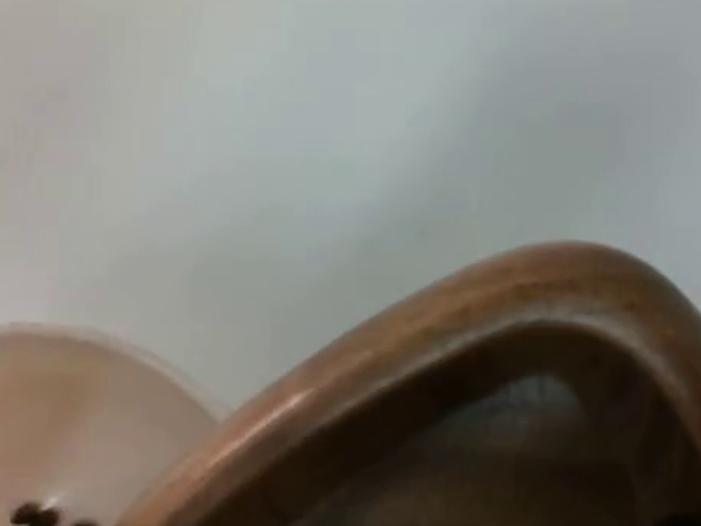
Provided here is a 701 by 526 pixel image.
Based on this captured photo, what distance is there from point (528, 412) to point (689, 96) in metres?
0.301

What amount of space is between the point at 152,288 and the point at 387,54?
0.453 ft

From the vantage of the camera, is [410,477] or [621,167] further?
[621,167]

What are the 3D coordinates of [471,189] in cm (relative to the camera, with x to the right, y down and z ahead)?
(5.0, -3.0, 38.7)

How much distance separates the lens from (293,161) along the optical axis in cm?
39.7

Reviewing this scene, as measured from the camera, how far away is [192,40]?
0.414 meters

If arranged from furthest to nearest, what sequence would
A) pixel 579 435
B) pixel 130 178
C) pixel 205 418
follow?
pixel 130 178 → pixel 205 418 → pixel 579 435

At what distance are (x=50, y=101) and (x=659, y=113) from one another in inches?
10.00

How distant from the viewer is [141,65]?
41.3 centimetres

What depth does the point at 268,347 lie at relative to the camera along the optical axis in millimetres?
381

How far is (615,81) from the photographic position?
39.2 centimetres

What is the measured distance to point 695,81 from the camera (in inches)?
15.31

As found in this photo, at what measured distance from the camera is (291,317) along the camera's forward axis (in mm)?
382

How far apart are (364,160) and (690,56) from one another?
0.463 ft

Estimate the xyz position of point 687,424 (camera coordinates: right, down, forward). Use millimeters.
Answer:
(40, 19, 110)

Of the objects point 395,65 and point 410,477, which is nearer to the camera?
point 410,477

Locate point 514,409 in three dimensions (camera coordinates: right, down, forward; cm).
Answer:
(2.2, 2.0, 12.5)

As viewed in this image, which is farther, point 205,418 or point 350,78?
point 350,78

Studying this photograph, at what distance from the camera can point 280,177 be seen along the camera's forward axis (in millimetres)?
396

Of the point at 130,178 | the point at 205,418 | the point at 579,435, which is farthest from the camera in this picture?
the point at 130,178

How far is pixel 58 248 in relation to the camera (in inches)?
15.70

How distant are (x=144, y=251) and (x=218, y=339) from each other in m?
0.049

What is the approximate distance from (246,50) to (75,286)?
0.401 feet
